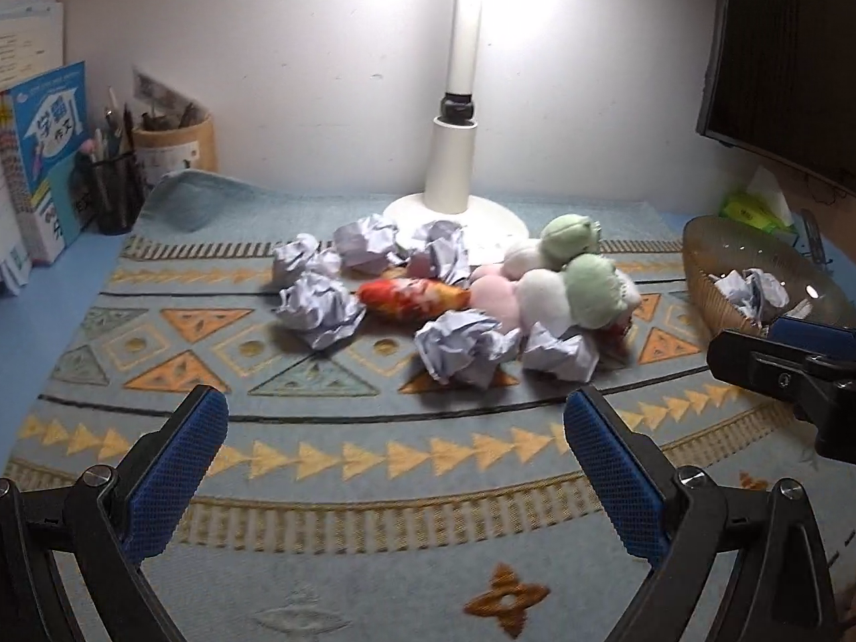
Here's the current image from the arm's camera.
Prompt: Of the woven basket and the patterned blue mat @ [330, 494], which lies nearer to the camera?
Response: The patterned blue mat

Prompt: Measure the red-orange packet for me, longest side. Answer in cm.
Response: 7.9 cm

Prompt: How wide does the hand have to open to take the red-orange packet? Answer in cm.
Response: 3.0 cm

Prompt: Next: the white desk lamp or the red-orange packet, which is closer to the camera?
Response: The red-orange packet

